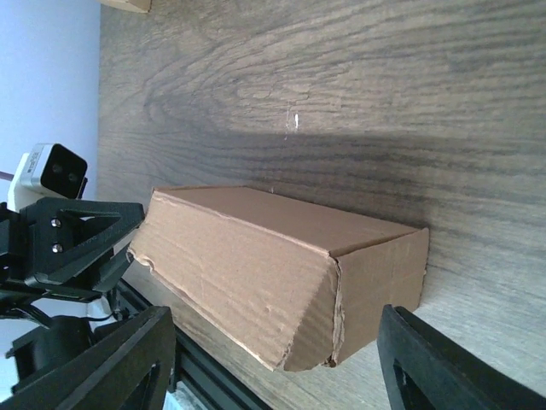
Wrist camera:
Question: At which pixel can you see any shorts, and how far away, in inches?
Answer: The camera can't see the shorts from here.

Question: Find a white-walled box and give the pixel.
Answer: I don't see the white-walled box anywhere in the frame.

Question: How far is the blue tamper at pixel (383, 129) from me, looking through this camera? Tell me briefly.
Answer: This photo doesn't show any blue tamper.

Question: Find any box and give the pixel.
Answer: (256, 256)

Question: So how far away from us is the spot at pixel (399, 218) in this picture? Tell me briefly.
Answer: 8.4 inches, roughly.

